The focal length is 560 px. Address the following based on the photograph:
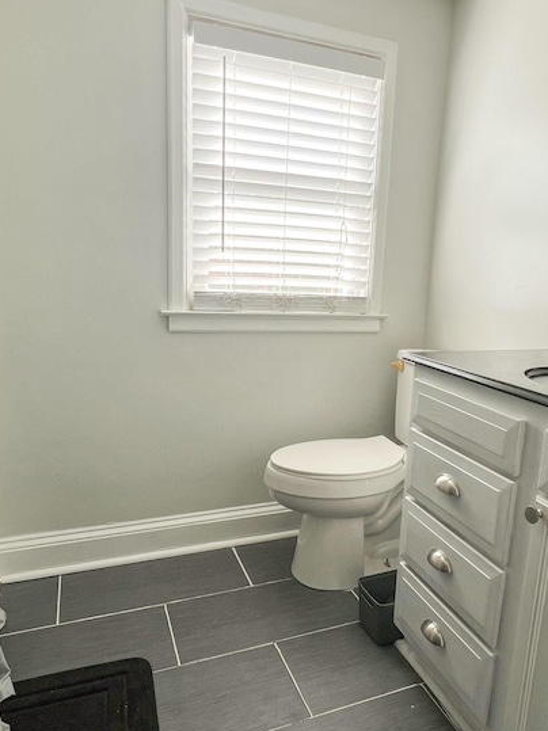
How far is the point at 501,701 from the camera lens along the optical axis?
116cm

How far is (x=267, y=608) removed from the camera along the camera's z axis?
1901 mm

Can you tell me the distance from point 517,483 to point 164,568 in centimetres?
149

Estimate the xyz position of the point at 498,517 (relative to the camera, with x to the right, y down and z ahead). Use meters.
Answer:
(0.48, 0.33, 1.14)

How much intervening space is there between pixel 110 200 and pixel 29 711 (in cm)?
155

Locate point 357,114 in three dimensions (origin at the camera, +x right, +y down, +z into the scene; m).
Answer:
(0.33, -0.98, 2.22)

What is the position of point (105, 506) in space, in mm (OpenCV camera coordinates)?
(-634, 541, 2189)

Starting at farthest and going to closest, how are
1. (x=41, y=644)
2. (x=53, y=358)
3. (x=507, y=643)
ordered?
(x=53, y=358)
(x=41, y=644)
(x=507, y=643)

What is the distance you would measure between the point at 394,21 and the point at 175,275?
1303 mm

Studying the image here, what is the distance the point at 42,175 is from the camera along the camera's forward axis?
1.94m

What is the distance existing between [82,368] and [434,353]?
1258 mm

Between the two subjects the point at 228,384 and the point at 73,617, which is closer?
the point at 73,617

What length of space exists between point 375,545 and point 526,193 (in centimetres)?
142

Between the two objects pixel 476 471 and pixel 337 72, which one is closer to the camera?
pixel 476 471

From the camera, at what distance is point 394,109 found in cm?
226

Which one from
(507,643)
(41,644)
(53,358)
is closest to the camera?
(507,643)

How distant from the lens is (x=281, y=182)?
217 cm

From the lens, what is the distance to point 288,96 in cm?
213

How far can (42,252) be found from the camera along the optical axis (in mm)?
1980

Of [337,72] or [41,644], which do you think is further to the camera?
[337,72]

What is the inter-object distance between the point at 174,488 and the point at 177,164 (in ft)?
3.98

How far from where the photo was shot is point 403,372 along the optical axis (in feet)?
7.33

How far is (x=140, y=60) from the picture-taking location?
1.97 m
